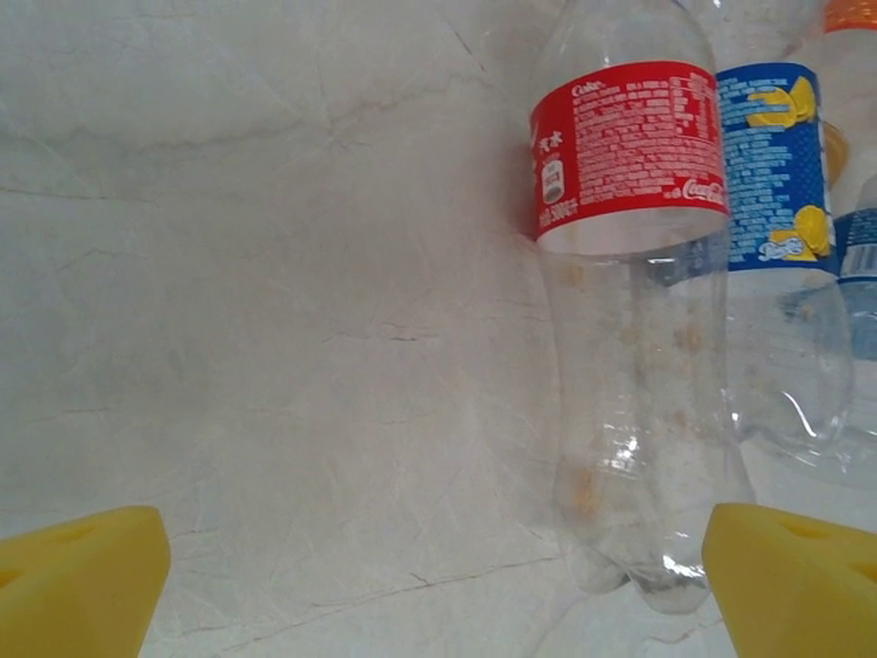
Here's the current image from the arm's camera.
### If the image were mirrored left-to-right, which side would the red label at (x=625, y=137) be on relative to the blue label at (x=772, y=126), right or left?
(a) left
(b) right
b

### To bring the blue label at (x=772, y=126) to the middle of the view, should the viewport pan right or left?
(a) right
(b) left
a

### If the wrist camera were remounted upside down, on which side of the blue-capped bottle at (x=789, y=362) would the gripper show up in its photos, left or right?
(a) left
(b) right
b

### Scanning the image like a line of Arabic text, which would you come to first, the blue-capped bottle at (x=789, y=362) or the red label at (x=625, y=137)?
(a) the blue-capped bottle
(b) the red label
a

